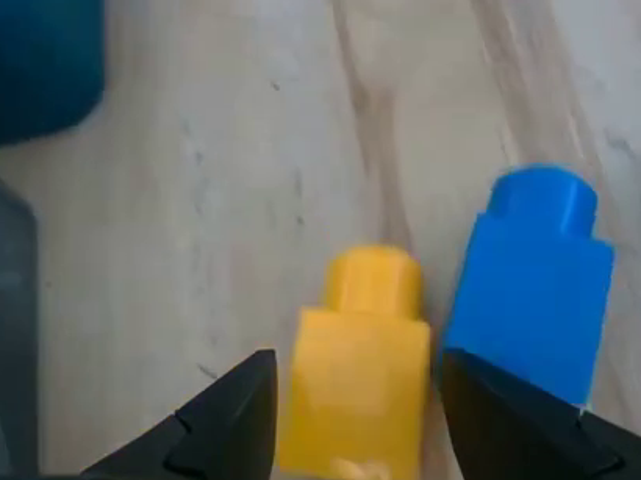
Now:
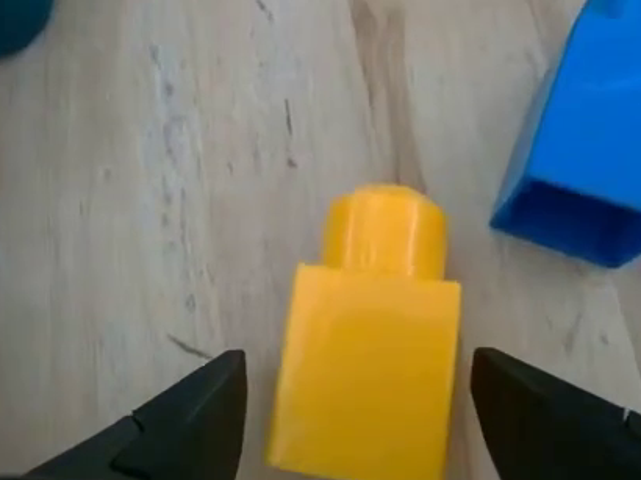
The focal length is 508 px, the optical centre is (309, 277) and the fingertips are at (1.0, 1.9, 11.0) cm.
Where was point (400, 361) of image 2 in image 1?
[380, 385]
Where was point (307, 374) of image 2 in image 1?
[311, 395]
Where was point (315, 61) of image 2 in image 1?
[320, 137]
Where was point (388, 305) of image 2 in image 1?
[370, 340]
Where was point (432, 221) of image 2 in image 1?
[408, 272]
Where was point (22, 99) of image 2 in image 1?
[78, 162]
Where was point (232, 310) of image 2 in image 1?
[249, 342]
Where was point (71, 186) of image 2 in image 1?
[117, 235]
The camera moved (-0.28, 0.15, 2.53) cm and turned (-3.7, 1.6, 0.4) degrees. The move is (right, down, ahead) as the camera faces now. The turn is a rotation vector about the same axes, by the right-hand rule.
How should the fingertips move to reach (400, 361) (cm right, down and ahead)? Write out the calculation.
Match in image 1: (380, 385)
Lens distortion: small
With the camera's turn undone = (380, 385) rotated by (3.7, -1.6, -0.4) degrees = (365, 350)
Disparity in x = 365 - 400 = -35 px
Pixels from centre = 365 - 309 = 56 px
Depth = (focal length * move right - pixels from centre * move ahead) / disparity = (508 * (-0.28) - 56 * 2.53) / (-35) = (-142.24 - 141.68) / (-35) = -283.92 / (-35) = 8.1 cm
Right of the camera = (x - centre x) * depth / focal length = (400 - 309) * 8.1 / 508 = 1.5 cm
Down from the camera = (y - centre y) * depth / focal length = (361 - 277) * 8.1 / 508 = 1.3 cm
From the fingertips = (right, down, depth) - fingertips = (1.5, 1.3, 8.1) - (1.0, 1.9, 11.0) = (0.5, -0.6, -2.9) cm
Is that point where the fingertips would close? maybe
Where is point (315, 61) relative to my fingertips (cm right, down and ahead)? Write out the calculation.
Match in image 1: (320, 137)
Lens distortion: small
With the camera's turn undone = (320, 137) rotated by (3.7, -1.6, -0.4) degrees = (305, 101)
Disparity in y = 101 - 61 = 40 px
Pixels from centre = 101 - 277 = -176 px
Depth = (focal length * move down - pixels from centre * move ahead) / disparity = (508 * 0.15 - (-176) * 2.53) / 40 = (76.2 - (-445.28)) / 40 = 521.48 / 40 = 13.0 cm
Right of the camera = (x - centre x) * depth / focal length = (315 - 309) * 13.0 / 508 = 0.2 cm
Down from the camera = (y - centre y) * depth / focal length = (61 - 277) * 13.0 / 508 = -5.5 cm
From the fingertips = (right, down, depth) - fingertips = (0.2, -5.5, 13.0) - (1.0, 1.9, 11.0) = (-0.8, -7.4, 2.0) cm
Is that point where the fingertips would close? no
